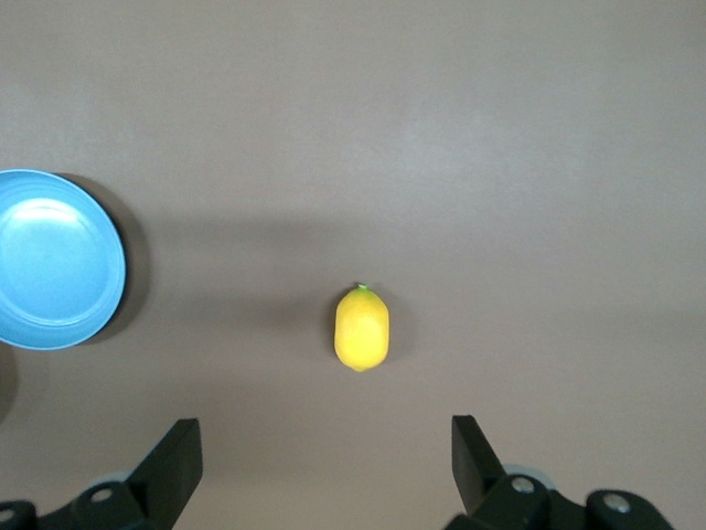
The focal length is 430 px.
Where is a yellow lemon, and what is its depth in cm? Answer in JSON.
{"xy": [361, 337], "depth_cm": 42.4}
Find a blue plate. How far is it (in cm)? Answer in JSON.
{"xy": [62, 256], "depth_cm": 47.1}
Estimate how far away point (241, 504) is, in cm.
52.9
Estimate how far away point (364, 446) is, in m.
0.51
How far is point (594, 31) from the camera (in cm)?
43.2
